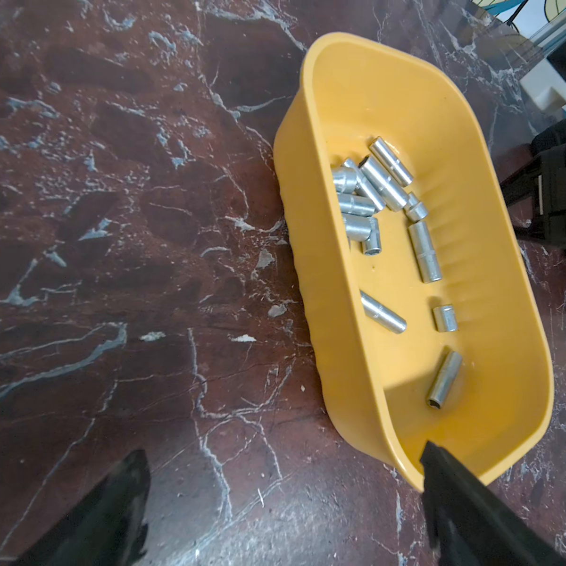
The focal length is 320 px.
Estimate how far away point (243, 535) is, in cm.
16.2
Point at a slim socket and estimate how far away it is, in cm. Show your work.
Position in the image: (428, 262)
Edges: (416, 222), (433, 281)
Size in the image = sqrt((433 - 416)^2 + (281 - 222)^2) = 61 px
True size ≈ 4.8 cm
Depth = focal length * true size / size in the image = 320 * 4.8 / 61 = 25.2 cm
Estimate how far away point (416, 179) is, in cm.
28.4
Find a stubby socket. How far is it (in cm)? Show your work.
Position in the image: (374, 171)
Edges: (363, 160), (403, 207)
Size in the image = sqrt((403 - 363)^2 + (207 - 160)^2) = 62 px
True size ≈ 4.8 cm
Depth = focal length * true size / size in the image = 320 * 4.8 / 62 = 24.8 cm
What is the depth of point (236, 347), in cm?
18.2
